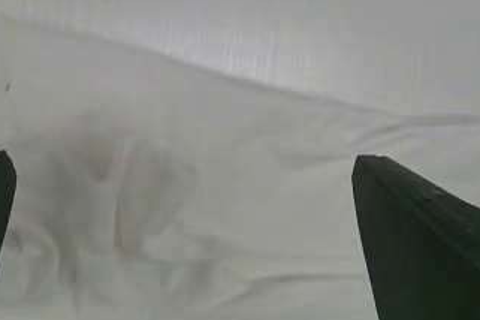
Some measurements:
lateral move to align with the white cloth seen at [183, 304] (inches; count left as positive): 0.4
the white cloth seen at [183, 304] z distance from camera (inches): 12.6
